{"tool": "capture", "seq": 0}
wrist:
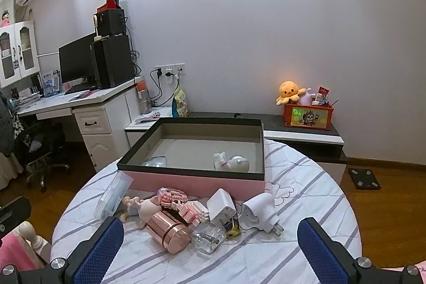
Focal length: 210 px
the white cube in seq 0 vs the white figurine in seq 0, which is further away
The white figurine
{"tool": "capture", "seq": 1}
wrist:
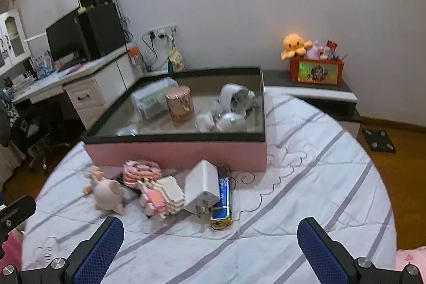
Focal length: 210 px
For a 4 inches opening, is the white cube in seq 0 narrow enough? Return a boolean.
True
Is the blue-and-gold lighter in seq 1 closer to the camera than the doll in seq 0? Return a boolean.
True
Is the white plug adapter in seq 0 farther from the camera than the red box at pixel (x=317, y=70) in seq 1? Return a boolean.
False
